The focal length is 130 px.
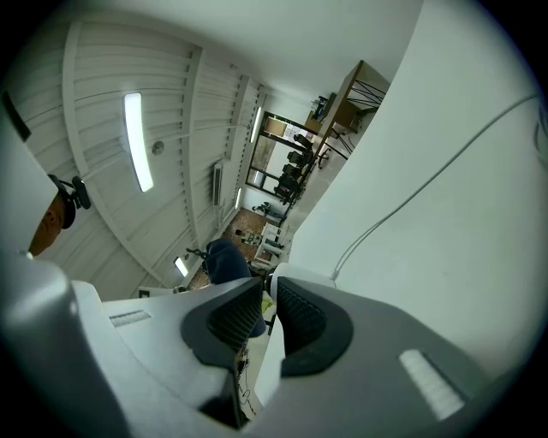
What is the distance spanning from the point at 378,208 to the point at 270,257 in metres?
4.634

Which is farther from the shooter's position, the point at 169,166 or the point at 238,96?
the point at 238,96

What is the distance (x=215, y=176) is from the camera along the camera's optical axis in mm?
3445

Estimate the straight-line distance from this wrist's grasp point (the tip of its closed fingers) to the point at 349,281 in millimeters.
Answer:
152

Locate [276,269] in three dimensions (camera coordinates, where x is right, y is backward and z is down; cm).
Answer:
(0.7, -20.4, 9.0)

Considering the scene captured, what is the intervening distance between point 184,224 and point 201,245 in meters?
1.397

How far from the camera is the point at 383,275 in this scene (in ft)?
0.396

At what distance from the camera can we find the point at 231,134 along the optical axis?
11.177 feet

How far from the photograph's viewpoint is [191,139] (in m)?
1.938

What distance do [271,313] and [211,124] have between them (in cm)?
435.8

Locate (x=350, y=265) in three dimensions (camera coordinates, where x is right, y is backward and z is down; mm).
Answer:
(130, -187, 83)

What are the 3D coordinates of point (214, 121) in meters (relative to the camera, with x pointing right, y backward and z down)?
(-1.347, -2.533, -2.227)

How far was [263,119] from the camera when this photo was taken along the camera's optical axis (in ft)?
12.967

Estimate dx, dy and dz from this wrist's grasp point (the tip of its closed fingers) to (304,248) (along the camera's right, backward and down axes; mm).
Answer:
(119, -322, 61)

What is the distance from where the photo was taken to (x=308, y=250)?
15.28 inches

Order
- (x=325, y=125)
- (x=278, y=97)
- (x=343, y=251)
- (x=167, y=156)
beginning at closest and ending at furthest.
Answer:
(x=343, y=251) → (x=325, y=125) → (x=167, y=156) → (x=278, y=97)

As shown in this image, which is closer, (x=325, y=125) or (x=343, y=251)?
(x=343, y=251)

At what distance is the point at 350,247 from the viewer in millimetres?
207

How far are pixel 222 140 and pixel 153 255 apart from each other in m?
3.446

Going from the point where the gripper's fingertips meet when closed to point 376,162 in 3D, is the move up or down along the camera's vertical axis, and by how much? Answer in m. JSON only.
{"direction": "up", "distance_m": 0.158}

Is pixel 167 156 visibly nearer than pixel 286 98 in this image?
Yes

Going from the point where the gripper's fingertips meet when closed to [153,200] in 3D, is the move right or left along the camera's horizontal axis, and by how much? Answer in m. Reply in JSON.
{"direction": "left", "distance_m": 2.154}

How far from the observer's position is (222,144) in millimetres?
3386

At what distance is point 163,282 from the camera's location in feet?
9.005

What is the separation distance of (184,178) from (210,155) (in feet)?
3.485

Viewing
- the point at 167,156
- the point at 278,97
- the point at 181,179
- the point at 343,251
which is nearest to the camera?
the point at 343,251

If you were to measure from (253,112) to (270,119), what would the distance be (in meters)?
0.657
